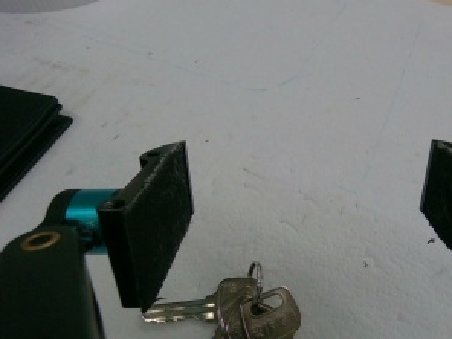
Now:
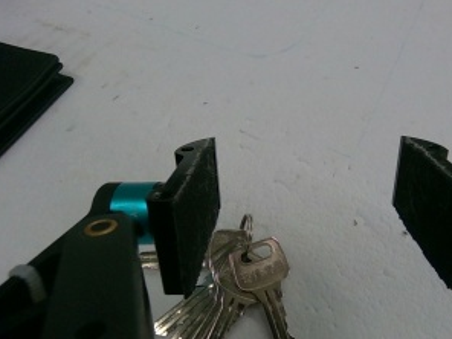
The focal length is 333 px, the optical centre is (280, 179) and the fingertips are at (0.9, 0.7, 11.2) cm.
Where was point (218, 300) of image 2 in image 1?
out of view
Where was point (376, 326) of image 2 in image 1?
out of view
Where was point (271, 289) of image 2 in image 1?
out of view
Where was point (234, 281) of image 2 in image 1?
[245, 335]
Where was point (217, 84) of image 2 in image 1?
[218, 120]
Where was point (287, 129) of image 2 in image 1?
[291, 165]
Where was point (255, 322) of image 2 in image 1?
out of view
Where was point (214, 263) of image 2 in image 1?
[223, 314]
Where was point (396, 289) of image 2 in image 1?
[411, 336]
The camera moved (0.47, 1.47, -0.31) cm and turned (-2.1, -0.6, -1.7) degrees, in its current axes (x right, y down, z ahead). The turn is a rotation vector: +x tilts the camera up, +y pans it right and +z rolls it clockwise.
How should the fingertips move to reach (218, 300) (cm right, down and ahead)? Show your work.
Same point in image 1: out of view, so can't triangulate
Depth by eye ≈ 13.6 cm
Right of the camera = (x − centre x) × depth ÷ focal length = (218 − 280) × 13.6 ÷ 333 = -2.5 cm
Down from the camera = (y − centre y) × depth ÷ focal length = (300 − 179) × 13.6 ÷ 333 = 4.9 cm
Offset = (right, down, depth) − fingertips = (-2.5, 4.9, 13.6) − (0.9, 0.7, 11.2) = (-3.4, 4.2, 2.4) cm
Is that point where the fingertips would close? no
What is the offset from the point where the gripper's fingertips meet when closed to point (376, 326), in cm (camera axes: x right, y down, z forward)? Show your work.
Same point in image 1: out of view, so can't triangulate
Depth by eye ≈ 13.7 cm
Right of the camera = (x − centre x) × depth ÷ focal length = (376 − 280) × 13.7 ÷ 333 = 3.9 cm
Down from the camera = (y − centre y) × depth ÷ focal length = (326 − 179) × 13.7 ÷ 333 = 6.0 cm
Offset = (right, down, depth) − fingertips = (3.9, 6.0, 13.7) − (0.9, 0.7, 11.2) = (3.0, 5.3, 2.5) cm
Is that point where the fingertips would close? no
